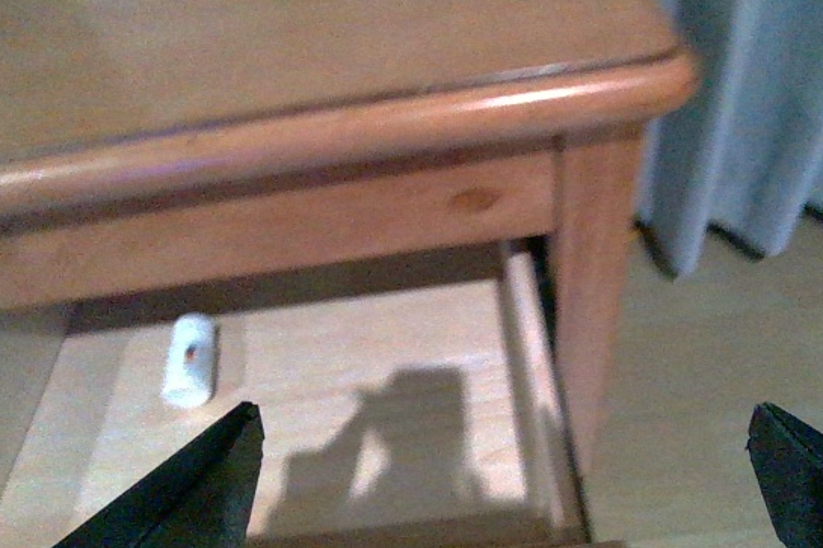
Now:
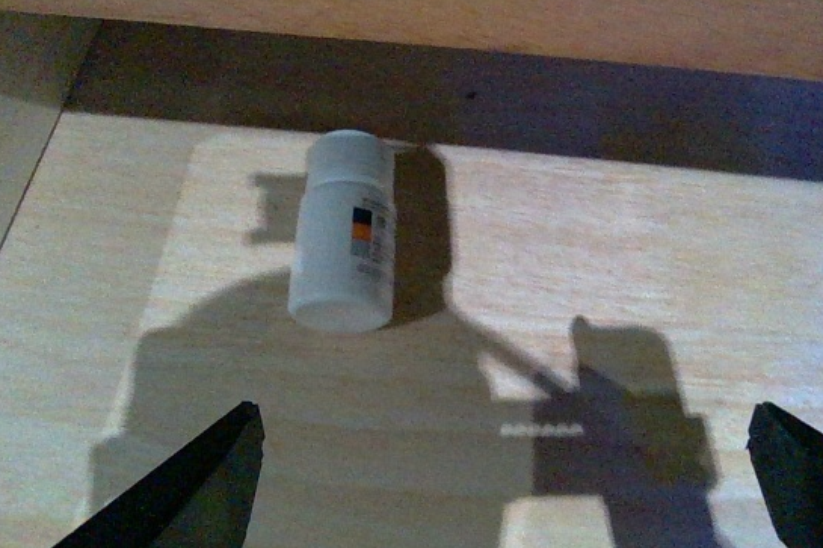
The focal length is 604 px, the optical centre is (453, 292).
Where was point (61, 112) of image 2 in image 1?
[62, 334]
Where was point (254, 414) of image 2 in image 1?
on the gripper
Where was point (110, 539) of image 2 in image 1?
on the gripper
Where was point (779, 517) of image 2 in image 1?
on the gripper
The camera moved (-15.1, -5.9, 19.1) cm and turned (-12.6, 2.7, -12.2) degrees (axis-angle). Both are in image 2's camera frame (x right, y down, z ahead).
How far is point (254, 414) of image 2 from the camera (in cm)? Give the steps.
Same point in image 1: it moves with the camera, so can't triangulate
Depth ~ 9.8 cm
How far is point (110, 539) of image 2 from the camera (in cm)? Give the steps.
Same point in image 1: it moves with the camera, so can't triangulate
Depth ~ 6.9 cm
